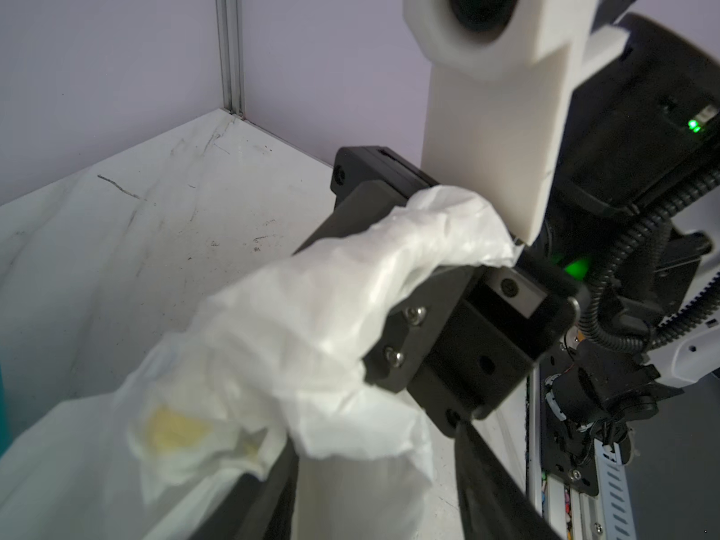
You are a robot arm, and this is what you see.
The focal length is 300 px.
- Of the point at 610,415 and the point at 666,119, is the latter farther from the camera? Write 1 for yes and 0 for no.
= 0
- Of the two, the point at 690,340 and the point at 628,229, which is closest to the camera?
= point at 628,229
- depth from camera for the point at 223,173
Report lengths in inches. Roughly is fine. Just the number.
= 21
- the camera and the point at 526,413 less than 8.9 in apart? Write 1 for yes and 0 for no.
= 0
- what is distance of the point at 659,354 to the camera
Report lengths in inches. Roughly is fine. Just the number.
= 11
